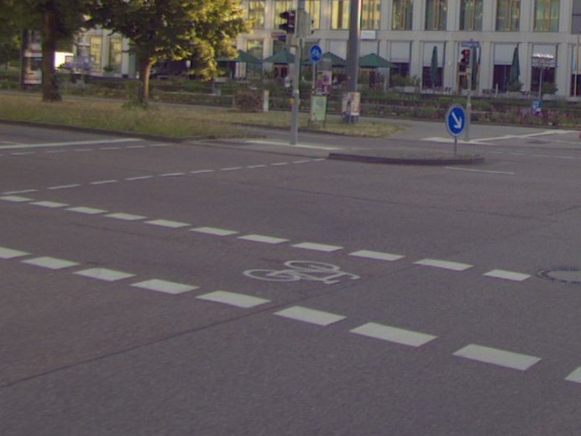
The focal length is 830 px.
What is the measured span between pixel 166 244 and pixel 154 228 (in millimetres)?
973

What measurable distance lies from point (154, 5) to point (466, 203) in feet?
89.0

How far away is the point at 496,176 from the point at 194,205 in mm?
5989

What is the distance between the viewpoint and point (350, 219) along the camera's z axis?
31.8 feet

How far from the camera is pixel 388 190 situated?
482 inches

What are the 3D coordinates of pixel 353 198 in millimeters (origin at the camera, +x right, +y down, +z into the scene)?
(881, -249, 11442)

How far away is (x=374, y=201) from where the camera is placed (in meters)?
11.3

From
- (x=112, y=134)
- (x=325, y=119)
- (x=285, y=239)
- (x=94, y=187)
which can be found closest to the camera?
(x=285, y=239)

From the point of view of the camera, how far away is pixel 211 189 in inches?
480

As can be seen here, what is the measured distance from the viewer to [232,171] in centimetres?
1458

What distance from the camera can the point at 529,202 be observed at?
36.3ft

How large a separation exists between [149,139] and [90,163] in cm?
570

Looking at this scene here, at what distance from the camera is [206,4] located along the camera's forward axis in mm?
32605

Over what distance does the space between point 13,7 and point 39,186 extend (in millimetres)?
33944

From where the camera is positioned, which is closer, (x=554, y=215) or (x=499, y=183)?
(x=554, y=215)

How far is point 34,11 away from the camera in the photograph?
40.4 metres

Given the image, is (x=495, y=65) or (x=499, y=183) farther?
(x=495, y=65)

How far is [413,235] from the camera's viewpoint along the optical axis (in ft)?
28.1

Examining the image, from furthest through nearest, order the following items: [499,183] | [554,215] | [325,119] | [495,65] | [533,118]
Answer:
[495,65], [533,118], [325,119], [499,183], [554,215]

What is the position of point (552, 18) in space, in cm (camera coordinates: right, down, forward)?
(2313, -1685, 6998)

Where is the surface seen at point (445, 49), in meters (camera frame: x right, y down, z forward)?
(14.58, -15.24, 76.65)

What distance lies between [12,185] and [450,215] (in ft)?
20.8

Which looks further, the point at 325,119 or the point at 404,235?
the point at 325,119
